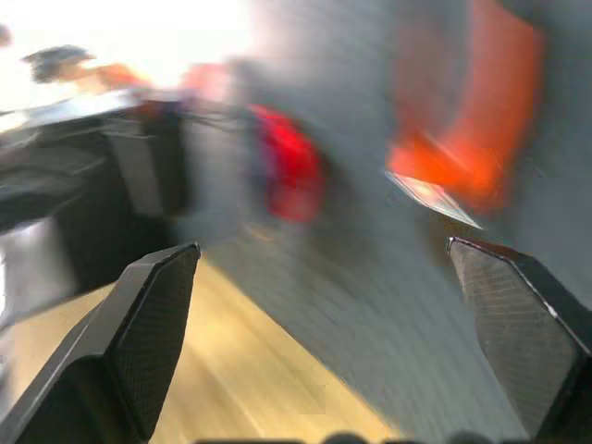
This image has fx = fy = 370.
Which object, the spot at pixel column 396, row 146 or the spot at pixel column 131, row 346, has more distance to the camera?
spot at pixel column 396, row 146
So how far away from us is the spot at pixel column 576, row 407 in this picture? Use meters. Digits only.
0.065
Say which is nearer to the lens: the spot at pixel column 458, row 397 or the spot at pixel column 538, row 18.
spot at pixel column 538, row 18
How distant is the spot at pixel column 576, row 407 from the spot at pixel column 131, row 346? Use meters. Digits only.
0.081
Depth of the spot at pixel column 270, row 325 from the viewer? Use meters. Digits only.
0.464
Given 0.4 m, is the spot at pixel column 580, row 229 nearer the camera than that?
Yes
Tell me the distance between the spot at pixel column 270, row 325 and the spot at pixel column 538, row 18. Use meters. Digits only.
0.403
